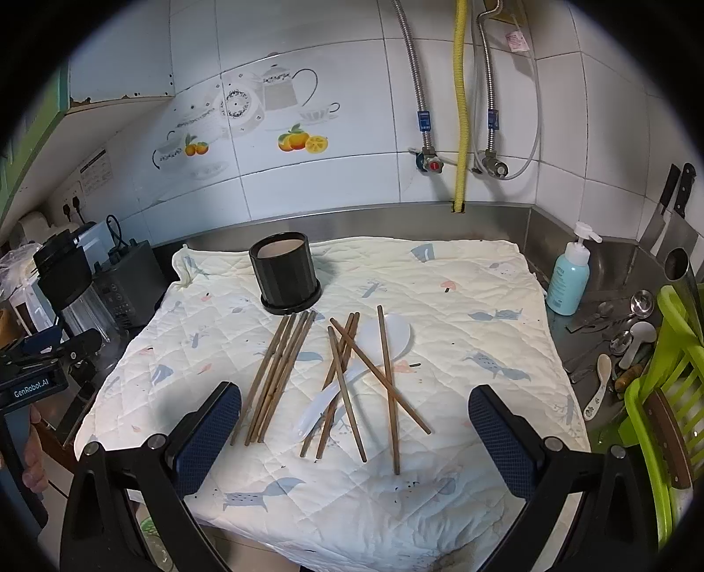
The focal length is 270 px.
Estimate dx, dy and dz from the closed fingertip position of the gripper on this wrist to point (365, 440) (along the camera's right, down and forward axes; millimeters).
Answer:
(12, 110, 134)

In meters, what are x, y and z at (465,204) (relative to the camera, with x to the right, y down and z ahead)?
(0.233, -0.207, 0.502)

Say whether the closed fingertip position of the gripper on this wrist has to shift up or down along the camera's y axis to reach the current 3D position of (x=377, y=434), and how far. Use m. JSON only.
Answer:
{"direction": "down", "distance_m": 0.104}

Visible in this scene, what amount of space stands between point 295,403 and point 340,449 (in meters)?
0.086

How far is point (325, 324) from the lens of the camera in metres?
0.428

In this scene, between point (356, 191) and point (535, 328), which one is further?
point (356, 191)

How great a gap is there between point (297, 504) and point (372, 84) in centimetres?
64.2

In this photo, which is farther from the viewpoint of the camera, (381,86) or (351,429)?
(381,86)

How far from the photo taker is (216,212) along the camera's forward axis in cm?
55.1

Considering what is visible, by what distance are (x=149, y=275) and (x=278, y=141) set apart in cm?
42.8

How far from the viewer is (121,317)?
458mm

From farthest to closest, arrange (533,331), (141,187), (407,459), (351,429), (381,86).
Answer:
1. (141,187)
2. (381,86)
3. (533,331)
4. (351,429)
5. (407,459)

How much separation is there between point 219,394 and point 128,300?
56.8 centimetres

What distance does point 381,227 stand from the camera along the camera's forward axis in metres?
0.542

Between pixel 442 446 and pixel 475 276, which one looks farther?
pixel 475 276

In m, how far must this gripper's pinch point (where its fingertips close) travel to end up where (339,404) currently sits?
0.194

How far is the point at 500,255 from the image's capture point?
0.497 m

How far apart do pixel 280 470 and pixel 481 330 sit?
326 millimetres

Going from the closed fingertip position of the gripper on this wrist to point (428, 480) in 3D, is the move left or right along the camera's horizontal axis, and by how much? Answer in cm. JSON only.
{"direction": "right", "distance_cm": 7.2}

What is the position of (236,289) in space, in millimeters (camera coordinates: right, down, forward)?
(-252, -31, 547)

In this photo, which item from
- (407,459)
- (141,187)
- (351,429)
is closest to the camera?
(407,459)

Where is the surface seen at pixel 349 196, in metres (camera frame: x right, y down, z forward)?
(-0.008, -0.223, 0.530)

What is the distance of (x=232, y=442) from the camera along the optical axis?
0.880 ft

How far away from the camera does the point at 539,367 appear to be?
0.297 m

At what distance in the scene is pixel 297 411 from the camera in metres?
0.303

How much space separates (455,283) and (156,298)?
0.663 meters

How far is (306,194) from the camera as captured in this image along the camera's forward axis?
52.9 centimetres
